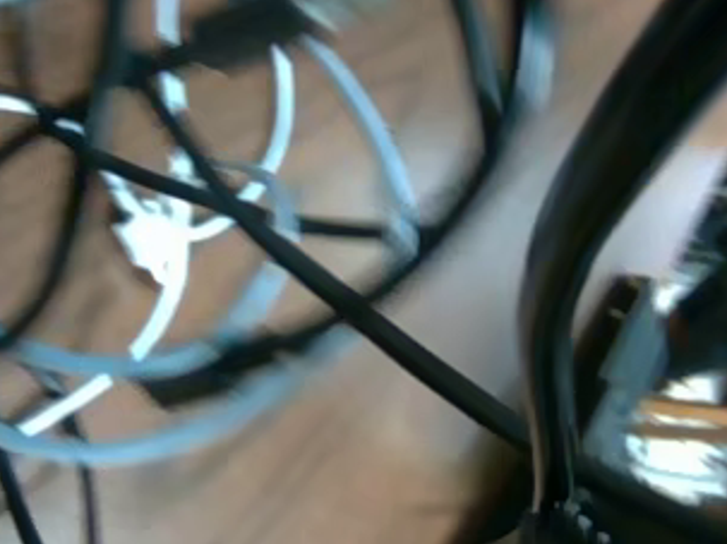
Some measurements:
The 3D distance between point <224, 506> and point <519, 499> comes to 21cm.
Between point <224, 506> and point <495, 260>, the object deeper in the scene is point <495, 260>.
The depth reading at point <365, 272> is 30cm.
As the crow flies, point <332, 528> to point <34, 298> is 16cm.
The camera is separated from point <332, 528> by 29cm.
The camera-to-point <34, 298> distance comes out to 18cm.
